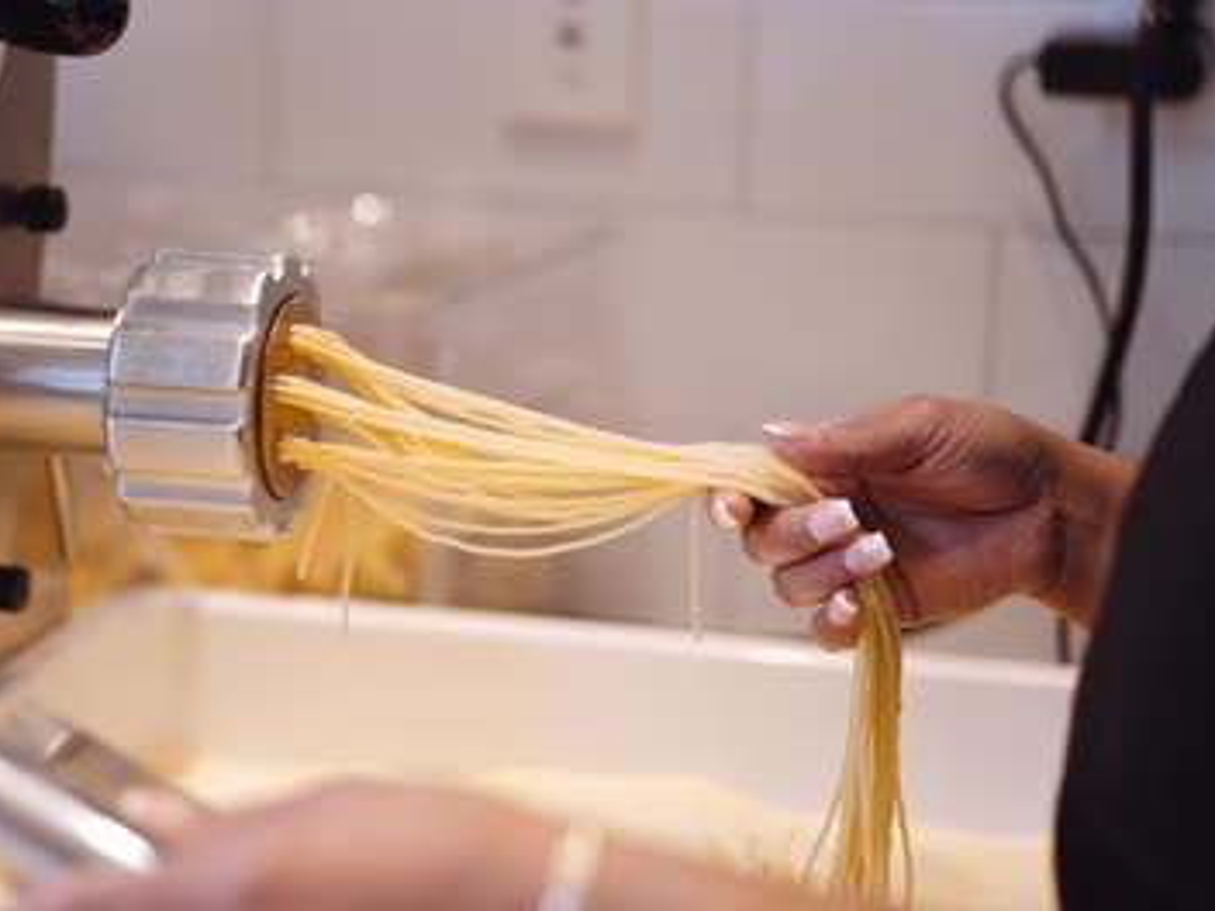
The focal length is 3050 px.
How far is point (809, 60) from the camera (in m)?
1.473
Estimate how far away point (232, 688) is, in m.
1.393
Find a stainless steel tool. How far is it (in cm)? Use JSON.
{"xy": [46, 798], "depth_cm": 91.8}
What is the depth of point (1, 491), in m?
1.254
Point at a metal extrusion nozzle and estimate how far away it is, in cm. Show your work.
Pixel: (205, 391)
Endpoints: (198, 533), (215, 253)
Apparent size = √((215 - 198)² + (533 - 253)²) = 281 px
Real size ≈ 10.1 cm
Distance from the camera = focal length × real size / apparent size = 3050 × 10.1 / 281 = 109.6 cm
